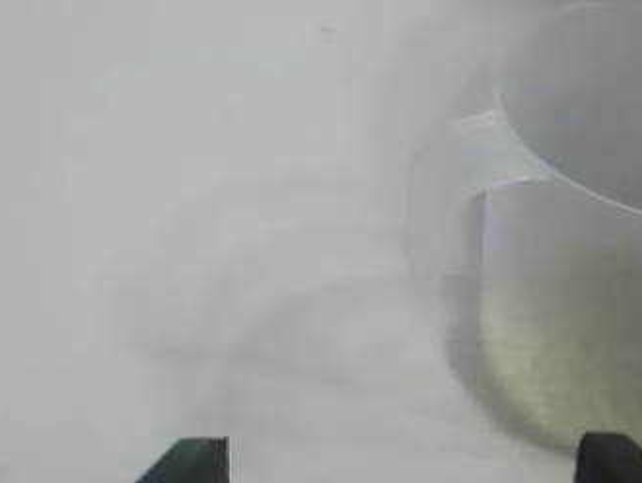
Is the point at (362,398) more in the foreground than the point at (65,238)? Write 1 for yes and 0 for no.
Answer: 1
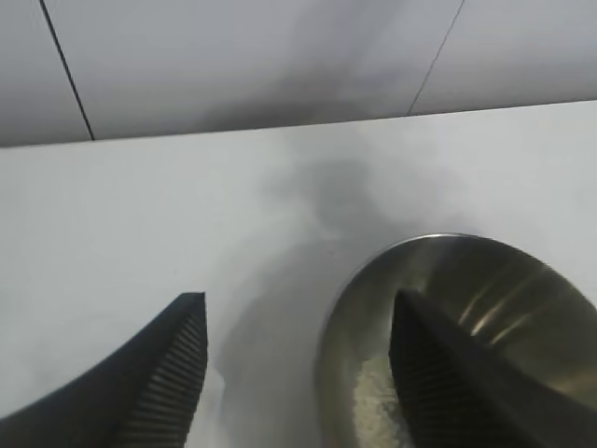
Is the point at (31,242) more in the foreground than the point at (570,219)? Write 1 for yes and 0 for no.
Answer: 1
